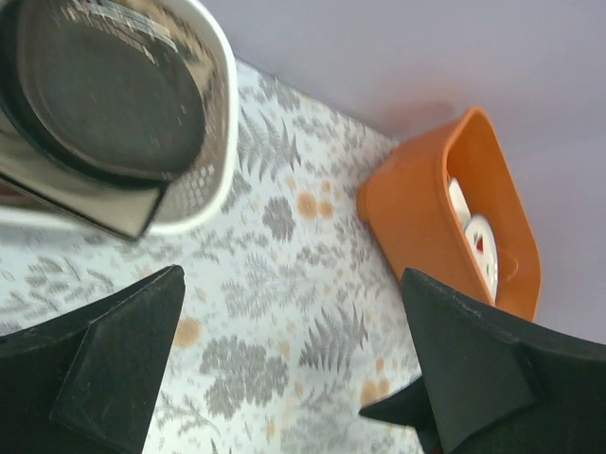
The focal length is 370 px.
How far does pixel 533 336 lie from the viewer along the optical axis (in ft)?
0.26

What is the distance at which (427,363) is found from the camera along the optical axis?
0.12 m

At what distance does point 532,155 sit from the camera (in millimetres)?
830

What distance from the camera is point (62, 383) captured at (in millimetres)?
73

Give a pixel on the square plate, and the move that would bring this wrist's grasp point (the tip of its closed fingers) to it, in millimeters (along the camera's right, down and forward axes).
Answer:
(90,194), offset (-145, -44, 114)

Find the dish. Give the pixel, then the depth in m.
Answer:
[104,90], 0.268 m

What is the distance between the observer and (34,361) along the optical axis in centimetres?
6.5

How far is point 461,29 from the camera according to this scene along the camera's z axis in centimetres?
46.7

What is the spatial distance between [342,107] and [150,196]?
0.43 m

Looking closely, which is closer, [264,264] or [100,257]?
[100,257]

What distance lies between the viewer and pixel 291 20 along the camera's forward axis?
1.505ft

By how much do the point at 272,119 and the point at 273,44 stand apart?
0.318 feet

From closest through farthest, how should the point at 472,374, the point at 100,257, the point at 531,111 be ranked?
1. the point at 472,374
2. the point at 100,257
3. the point at 531,111

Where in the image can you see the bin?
(206,156)

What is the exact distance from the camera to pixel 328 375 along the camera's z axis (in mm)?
528

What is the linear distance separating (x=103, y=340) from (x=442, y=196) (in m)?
0.48

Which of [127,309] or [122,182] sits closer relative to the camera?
[127,309]

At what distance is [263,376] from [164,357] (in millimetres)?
350

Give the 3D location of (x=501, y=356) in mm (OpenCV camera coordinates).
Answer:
(44, 27, 78)

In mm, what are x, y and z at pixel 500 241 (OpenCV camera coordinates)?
(429, 23, 771)
